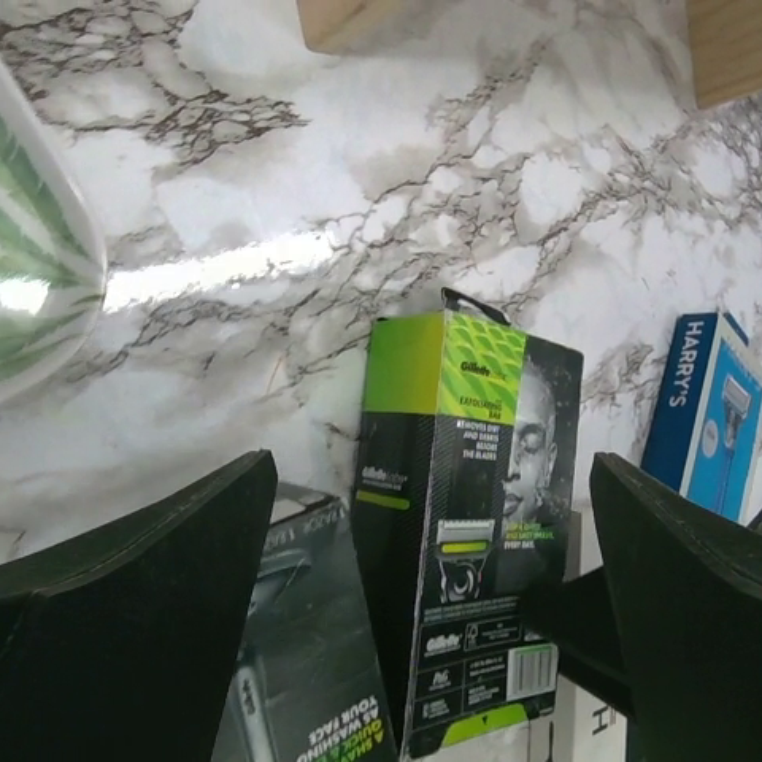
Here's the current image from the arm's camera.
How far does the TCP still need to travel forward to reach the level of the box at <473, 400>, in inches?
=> 3.3 in
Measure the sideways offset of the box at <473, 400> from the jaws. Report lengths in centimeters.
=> 1.3 cm right
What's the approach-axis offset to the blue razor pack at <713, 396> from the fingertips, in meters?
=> 0.213 m
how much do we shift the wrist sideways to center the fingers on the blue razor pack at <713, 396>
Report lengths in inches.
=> 7.8 in right
